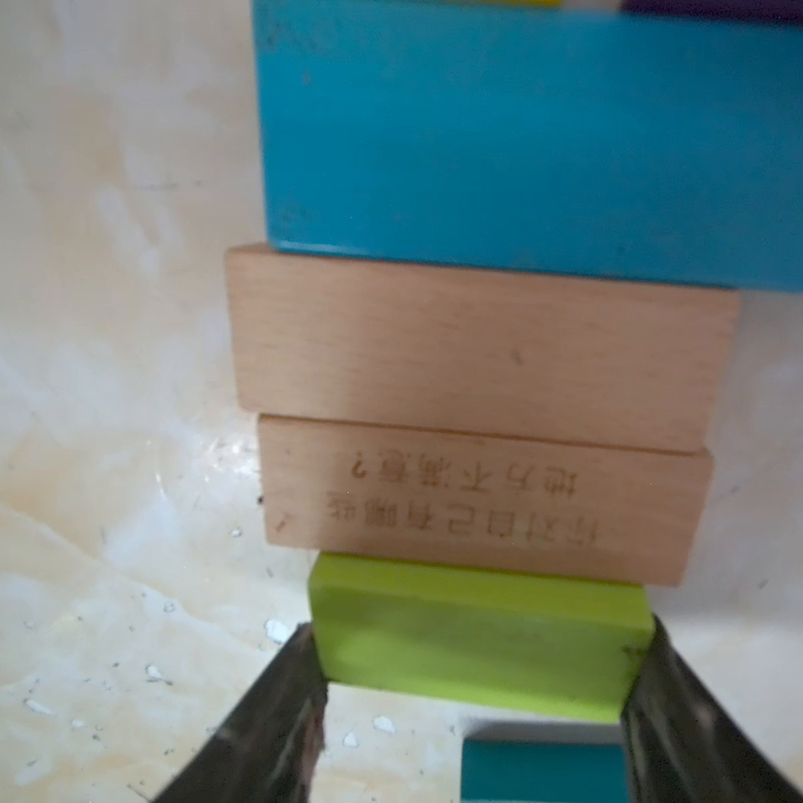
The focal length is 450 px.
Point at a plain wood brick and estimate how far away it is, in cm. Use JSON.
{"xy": [478, 348], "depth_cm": 6.7}
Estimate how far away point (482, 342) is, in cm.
6.6
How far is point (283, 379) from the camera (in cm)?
7.0
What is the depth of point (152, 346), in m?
0.087
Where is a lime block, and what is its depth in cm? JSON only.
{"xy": [478, 604], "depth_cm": 7.8}
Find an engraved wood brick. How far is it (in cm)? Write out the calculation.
Location: (486, 500)
Endpoints: (262, 485), (699, 519)
Size in the image = sqrt((699 - 262)^2 + (519 - 485)^2) = 438 px
True size ≈ 7.4 cm
Distance from the camera = focal length * true size / size in the image = 450 * 7.4 / 438 = 7.6 cm
